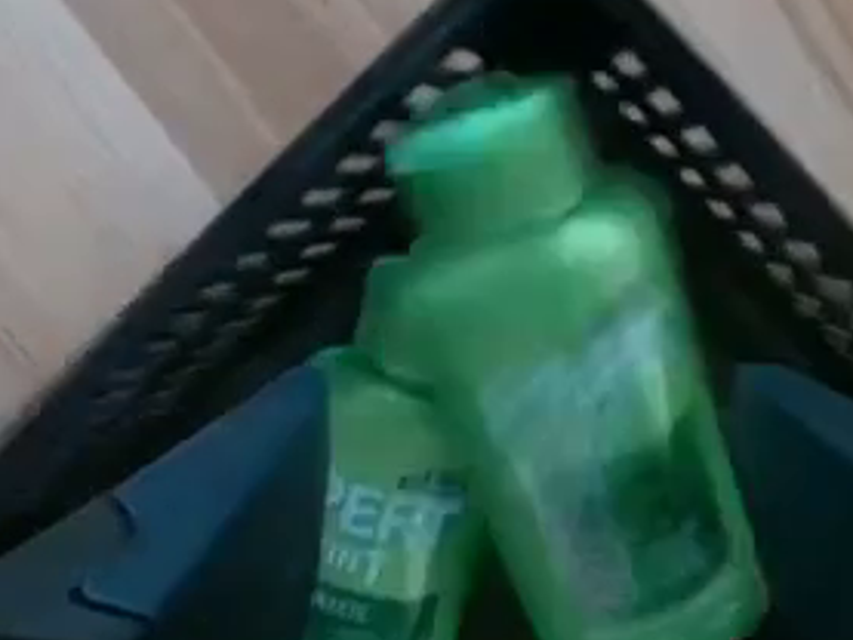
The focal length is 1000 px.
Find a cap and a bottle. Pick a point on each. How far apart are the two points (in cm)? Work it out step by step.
Cap: pixel (491, 164), depth ≈ 12.5 cm
Bottle: pixel (540, 278), depth ≈ 13.1 cm
Gap in the image plane ≈ 1.6 cm
Depth gap = 13.1 - 12.5 = 0.6 cm
Straight-line distance = √(gap in the image plane² + depth gap²) = √(1.6² + 0.6²) = 1.7 cm
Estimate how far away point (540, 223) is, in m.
0.130
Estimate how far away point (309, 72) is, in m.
0.174
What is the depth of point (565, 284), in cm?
13.1
